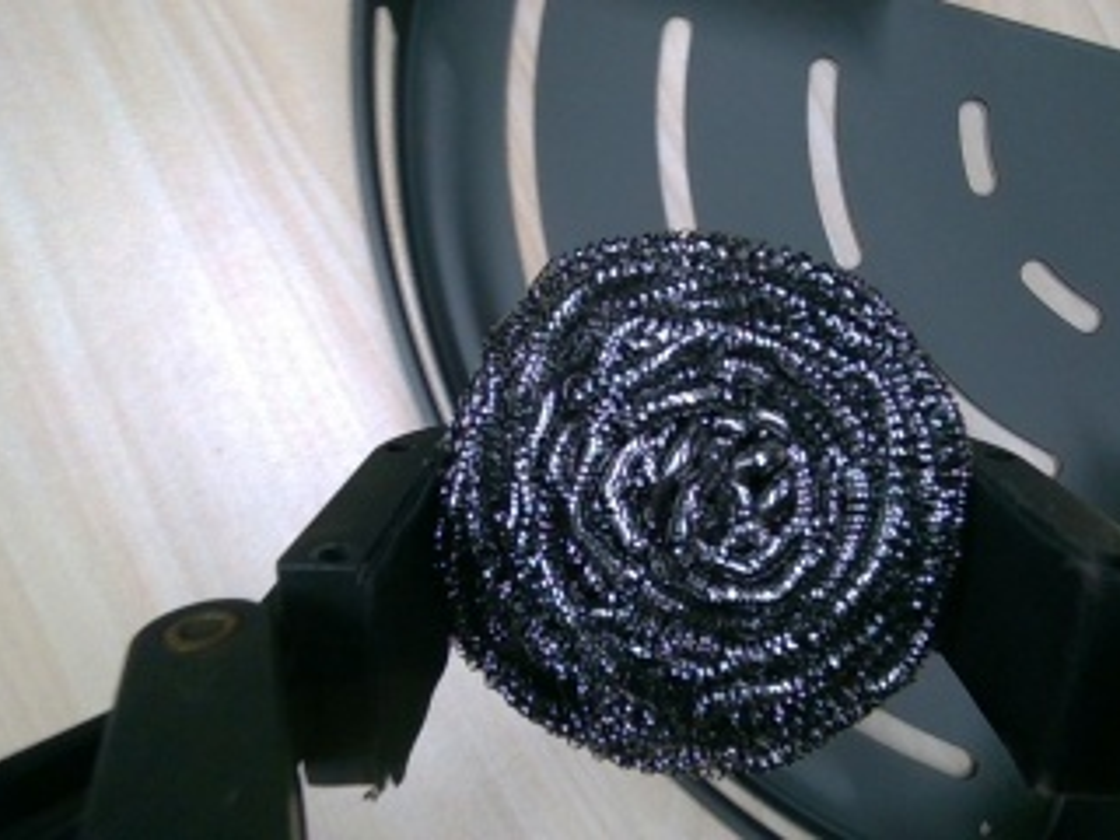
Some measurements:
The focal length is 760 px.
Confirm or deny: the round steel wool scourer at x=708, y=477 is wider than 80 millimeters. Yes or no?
No
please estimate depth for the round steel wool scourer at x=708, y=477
0.064 meters
